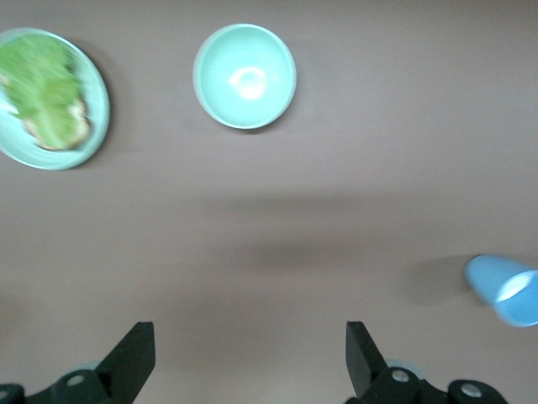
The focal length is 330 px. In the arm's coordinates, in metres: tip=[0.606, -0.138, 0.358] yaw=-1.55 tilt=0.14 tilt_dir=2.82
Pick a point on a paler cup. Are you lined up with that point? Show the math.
Paler cup: at (505, 288)
Spot straight below the gripper: (275, 194)
Offset right in the picture ~ 0.311 m
Offset up in the picture ~ -0.114 m
Picture right, in the arm's axes = (cos(yaw), sin(yaw)) = (cos(-1.55), sin(-1.55)) = (0.021, -1.000)
Picture up, in the arm's axes = (-sin(yaw), cos(yaw)) = (1.000, 0.021)
Move = offset right * picture right + offset up * picture up = 0.311 * (0.021, -1.000) + (-0.114) * (1.000, 0.021) = (-0.107, -0.313) m
New position = tip + move = (0.606, -0.138) + (-0.107, -0.313) = (0.499, -0.451) m
Distance to move = sqrt((-0.107)**2 + (-0.313)**2) = 0.331 m
Lined up (within 0.02 m)? 0.331 >= 0.02, so no
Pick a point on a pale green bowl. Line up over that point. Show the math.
Pale green bowl: at (244, 77)
Spot straight below the gripper: (275, 194)
Offset right in the picture ~ -0.043 m
Offset up in the picture ~ 0.177 m
Picture right, in the arm's axes = (cos(yaw), sin(yaw)) = (cos(-1.55), sin(-1.55)) = (0.021, -1.000)
Picture up, in the arm's axes = (-sin(yaw), cos(yaw)) = (1.000, 0.021)
Move = offset right * picture right + offset up * picture up = -0.043 * (0.021, -1.000) + 0.177 * (1.000, 0.021) = (0.176, 0.047) m
New position = tip + move = (0.606, -0.138) + (0.176, 0.047) = (0.782, -0.091) m
Distance to move = sqrt(0.176**2 + 0.047**2) = 0.182 m
Lined up before the move (within 0.02 m)? 0.182 >= 0.02, so no
